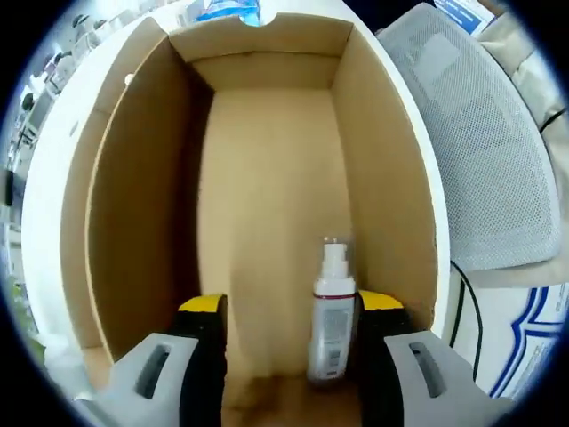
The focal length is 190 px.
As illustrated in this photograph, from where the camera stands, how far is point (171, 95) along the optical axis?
10.6 centimetres

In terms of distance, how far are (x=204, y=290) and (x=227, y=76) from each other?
195mm

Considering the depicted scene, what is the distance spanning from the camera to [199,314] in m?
0.08

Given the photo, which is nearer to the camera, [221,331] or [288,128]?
[221,331]

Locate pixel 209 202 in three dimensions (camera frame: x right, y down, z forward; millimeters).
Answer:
(-65, -8, 139)

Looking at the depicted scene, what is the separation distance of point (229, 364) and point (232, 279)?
8.2 cm

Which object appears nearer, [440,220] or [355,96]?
[440,220]

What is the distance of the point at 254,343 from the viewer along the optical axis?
123mm

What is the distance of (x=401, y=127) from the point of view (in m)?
0.08

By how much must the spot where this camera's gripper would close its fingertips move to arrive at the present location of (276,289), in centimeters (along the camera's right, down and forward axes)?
(-0.9, 0.8, 0.9)

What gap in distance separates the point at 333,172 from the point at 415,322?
0.419ft

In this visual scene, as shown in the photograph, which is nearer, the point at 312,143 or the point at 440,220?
the point at 440,220

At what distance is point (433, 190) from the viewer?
0.205 ft

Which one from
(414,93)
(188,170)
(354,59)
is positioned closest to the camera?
(354,59)

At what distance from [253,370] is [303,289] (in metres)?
0.09

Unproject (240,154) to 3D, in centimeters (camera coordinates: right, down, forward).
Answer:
(-4.3, -4.8, 14.8)

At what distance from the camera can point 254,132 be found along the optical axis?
153 millimetres

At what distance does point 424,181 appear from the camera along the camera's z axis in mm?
66

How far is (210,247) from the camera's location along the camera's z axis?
0.13 meters

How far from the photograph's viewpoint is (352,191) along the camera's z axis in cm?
14.4

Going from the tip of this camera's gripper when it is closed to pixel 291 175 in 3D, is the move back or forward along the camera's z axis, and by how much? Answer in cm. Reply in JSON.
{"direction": "forward", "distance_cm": 2.5}

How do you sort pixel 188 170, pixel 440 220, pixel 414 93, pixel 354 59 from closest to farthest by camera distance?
pixel 440 220 < pixel 354 59 < pixel 188 170 < pixel 414 93

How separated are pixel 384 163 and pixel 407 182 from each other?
0.078 feet

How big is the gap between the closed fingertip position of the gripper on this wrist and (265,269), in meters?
0.02

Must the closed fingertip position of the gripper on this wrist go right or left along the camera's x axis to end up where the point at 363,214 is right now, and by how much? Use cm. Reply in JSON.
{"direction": "right", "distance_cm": 5.4}

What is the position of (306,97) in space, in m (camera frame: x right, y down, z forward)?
(0.015, -0.117, 0.166)
